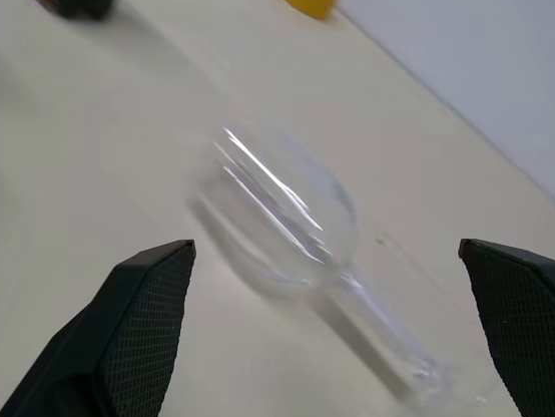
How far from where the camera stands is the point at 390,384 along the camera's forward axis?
22.2 centimetres

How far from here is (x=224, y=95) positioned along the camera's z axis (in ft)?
1.098

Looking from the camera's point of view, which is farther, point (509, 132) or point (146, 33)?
point (509, 132)

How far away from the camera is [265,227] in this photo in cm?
25.7

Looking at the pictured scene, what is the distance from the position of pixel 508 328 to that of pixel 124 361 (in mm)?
73

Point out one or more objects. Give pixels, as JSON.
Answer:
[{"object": "glass", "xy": [284, 209]}]

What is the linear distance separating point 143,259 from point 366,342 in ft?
0.611

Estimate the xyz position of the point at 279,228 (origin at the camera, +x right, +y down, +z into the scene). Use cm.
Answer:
(0.1, 1.3, 26.1)

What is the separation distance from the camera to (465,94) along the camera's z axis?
591mm

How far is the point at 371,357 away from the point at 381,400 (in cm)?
2.4

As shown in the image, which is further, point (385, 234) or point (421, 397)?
point (385, 234)

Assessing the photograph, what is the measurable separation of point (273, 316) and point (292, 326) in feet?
0.039

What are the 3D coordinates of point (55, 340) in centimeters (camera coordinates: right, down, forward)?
(-3.4, 2.0, 6.1)

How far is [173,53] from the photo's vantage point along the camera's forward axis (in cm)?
33.9

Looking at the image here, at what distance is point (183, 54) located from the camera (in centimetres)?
34.7

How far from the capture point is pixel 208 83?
335mm

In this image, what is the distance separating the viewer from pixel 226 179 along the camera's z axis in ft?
0.876

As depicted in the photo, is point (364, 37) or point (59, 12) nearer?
point (59, 12)
